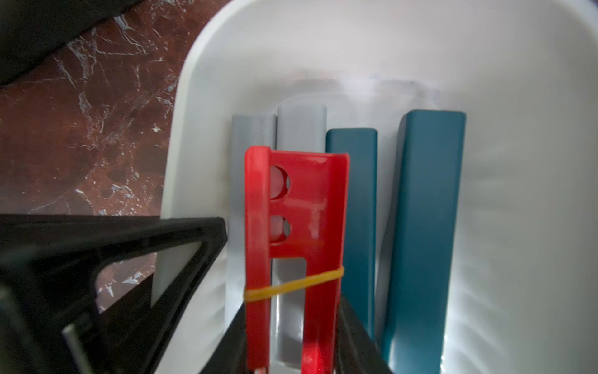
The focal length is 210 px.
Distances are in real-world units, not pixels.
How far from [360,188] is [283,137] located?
4.9cm

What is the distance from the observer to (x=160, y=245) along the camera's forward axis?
8.2 cm

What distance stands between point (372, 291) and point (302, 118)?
0.306ft

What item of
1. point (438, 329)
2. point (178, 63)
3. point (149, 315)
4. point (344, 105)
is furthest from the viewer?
point (178, 63)

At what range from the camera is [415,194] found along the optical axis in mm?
110

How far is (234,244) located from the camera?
0.122m

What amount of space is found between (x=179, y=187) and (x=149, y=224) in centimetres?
2.3

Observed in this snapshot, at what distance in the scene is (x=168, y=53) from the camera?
0.169 meters

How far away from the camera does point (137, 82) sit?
0.172 metres

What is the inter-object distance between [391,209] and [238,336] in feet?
0.335

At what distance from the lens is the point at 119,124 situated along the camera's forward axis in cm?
17.2

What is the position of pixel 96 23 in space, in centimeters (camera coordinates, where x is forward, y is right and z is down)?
(17.3, -16.4, -12.5)

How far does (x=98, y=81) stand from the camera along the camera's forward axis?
0.176 meters

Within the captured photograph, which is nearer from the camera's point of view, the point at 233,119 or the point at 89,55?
the point at 233,119

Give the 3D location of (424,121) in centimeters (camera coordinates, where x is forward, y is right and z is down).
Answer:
(10.9, 6.8, -3.1)

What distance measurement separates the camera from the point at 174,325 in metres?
0.087
